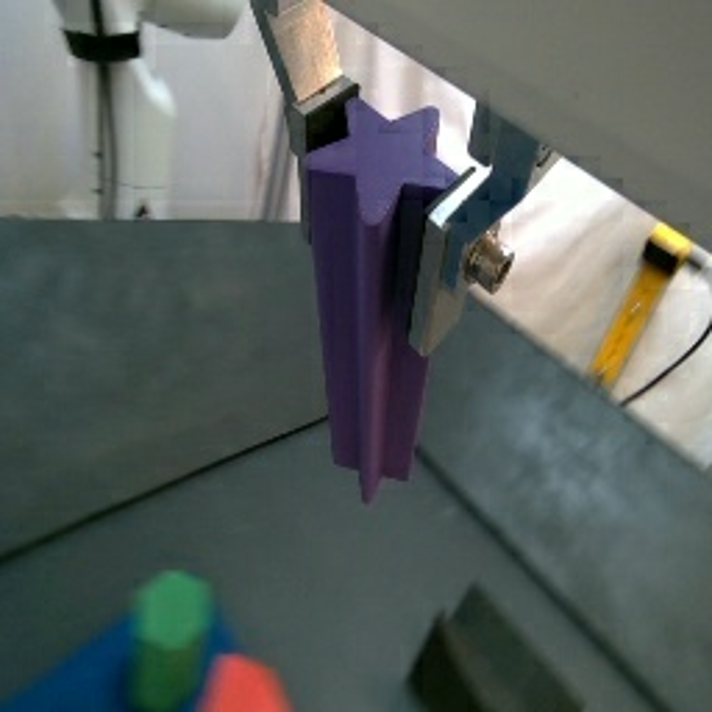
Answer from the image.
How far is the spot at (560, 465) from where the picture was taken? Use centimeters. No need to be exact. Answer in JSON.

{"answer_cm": 56}

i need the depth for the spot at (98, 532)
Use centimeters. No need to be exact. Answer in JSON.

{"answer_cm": 39}

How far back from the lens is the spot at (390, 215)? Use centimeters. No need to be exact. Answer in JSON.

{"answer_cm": 11}

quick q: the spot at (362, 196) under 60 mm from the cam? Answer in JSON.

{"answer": false}

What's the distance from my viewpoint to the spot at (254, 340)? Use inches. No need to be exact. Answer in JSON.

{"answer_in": 21}

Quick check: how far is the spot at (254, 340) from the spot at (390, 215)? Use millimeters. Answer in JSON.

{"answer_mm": 434}

